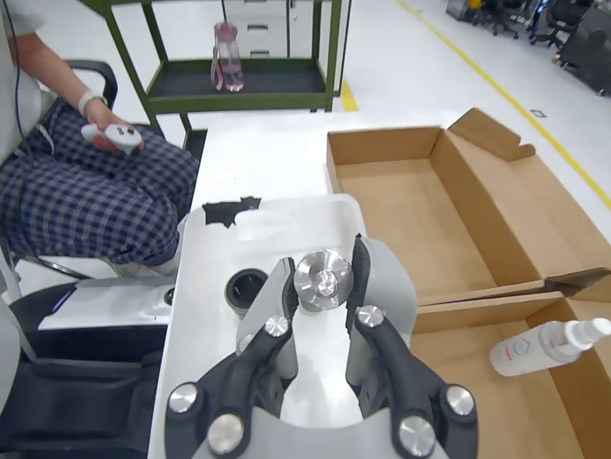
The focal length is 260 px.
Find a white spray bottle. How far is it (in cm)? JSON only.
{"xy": [543, 347], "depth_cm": 22.5}
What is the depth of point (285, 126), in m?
0.545
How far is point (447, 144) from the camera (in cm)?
43.9
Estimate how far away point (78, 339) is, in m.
0.540
